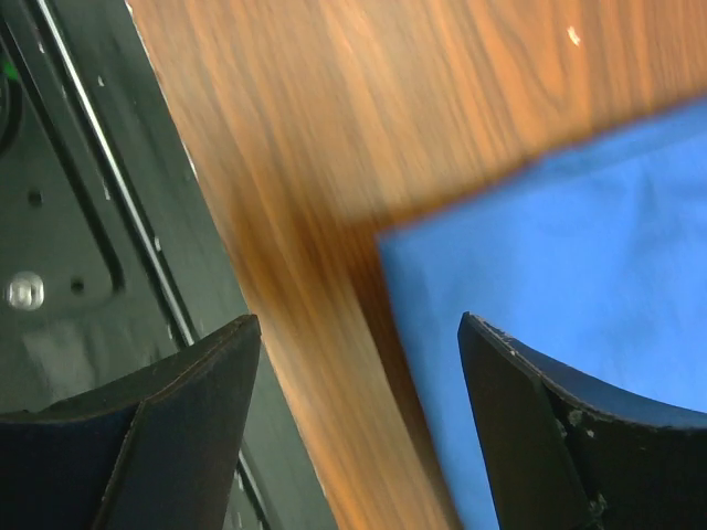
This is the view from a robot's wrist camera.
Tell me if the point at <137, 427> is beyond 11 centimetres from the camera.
no

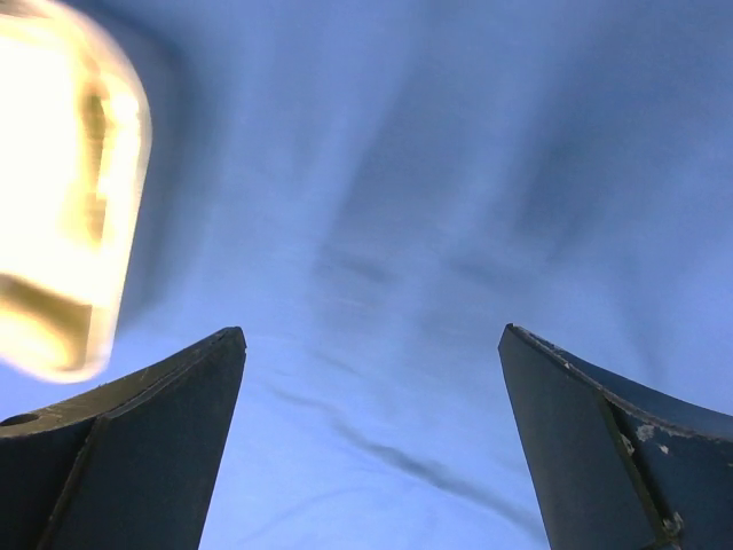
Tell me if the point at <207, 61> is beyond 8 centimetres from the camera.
yes

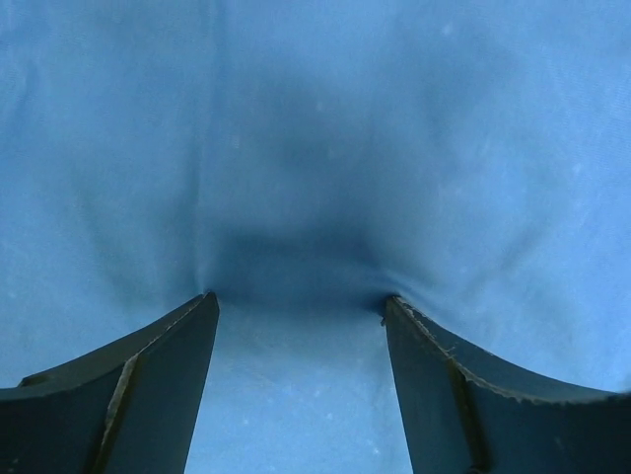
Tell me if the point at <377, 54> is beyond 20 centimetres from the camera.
no

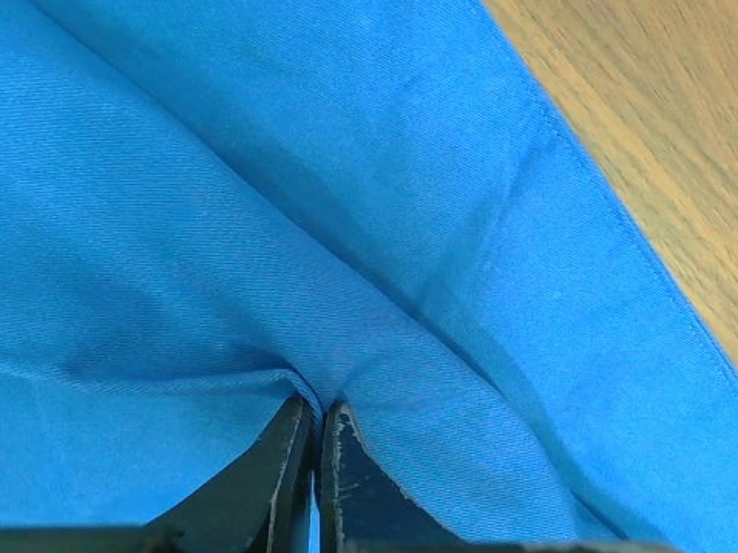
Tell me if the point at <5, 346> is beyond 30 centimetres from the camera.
no

